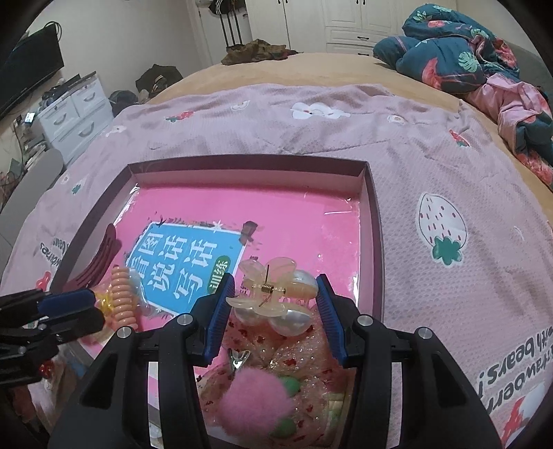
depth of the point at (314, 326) The estimated depth of the point at (314, 326) from the camera is 0.104 metres.
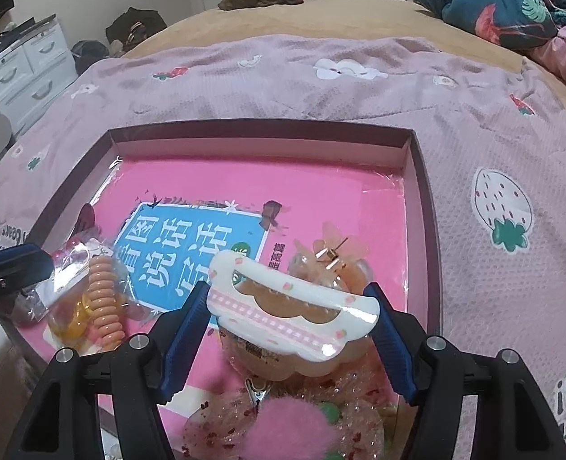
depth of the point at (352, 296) The estimated depth of the point at (352, 296) from the camera is 0.100 metres.
